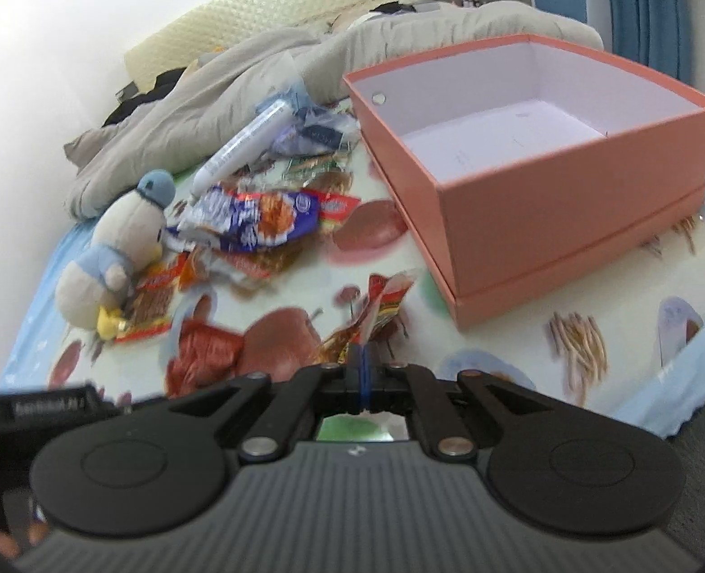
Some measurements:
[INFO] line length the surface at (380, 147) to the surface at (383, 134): 0.047 m
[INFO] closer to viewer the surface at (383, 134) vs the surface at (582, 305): the surface at (582, 305)
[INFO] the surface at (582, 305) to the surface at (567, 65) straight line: 0.341 m
